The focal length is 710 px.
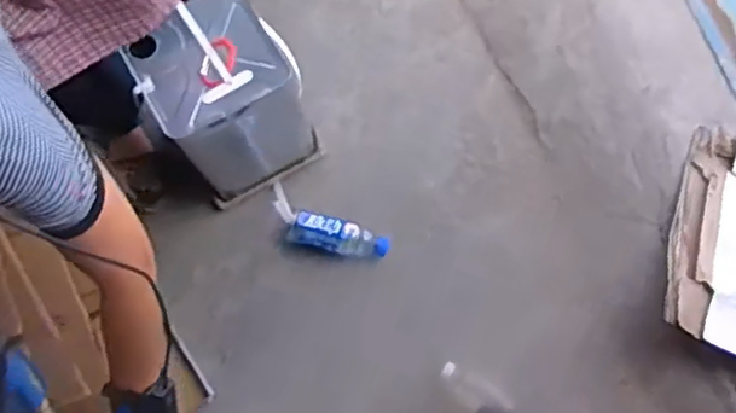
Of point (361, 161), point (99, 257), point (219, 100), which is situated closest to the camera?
point (99, 257)

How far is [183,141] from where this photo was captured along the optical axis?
1287 mm

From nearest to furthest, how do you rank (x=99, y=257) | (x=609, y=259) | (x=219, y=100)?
(x=99, y=257) < (x=219, y=100) < (x=609, y=259)

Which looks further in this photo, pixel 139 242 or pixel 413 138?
pixel 413 138

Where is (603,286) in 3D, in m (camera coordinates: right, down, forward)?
(0.468, 0.159, 1.382)

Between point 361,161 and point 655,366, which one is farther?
point 361,161

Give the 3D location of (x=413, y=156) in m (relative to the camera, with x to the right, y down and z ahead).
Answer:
(0.103, -0.110, 1.555)

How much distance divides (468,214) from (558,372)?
0.373 metres

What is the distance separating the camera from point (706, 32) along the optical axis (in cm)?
153.9

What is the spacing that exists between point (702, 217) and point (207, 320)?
0.995m

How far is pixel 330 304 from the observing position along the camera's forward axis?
1493 mm

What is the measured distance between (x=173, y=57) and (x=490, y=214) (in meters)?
0.697

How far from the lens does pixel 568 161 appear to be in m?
1.467

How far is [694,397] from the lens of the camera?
1296 millimetres

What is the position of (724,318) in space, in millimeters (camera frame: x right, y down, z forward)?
(656, 206, 1264)

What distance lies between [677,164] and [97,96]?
3.840 feet

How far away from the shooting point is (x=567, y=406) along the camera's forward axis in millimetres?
1355

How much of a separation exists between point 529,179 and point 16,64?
104.4 cm

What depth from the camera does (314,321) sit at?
148.1cm

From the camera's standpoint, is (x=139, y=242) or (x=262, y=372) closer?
(x=139, y=242)

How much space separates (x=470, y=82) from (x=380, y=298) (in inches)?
20.44

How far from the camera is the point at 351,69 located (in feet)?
5.227

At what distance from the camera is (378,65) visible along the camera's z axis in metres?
1.603
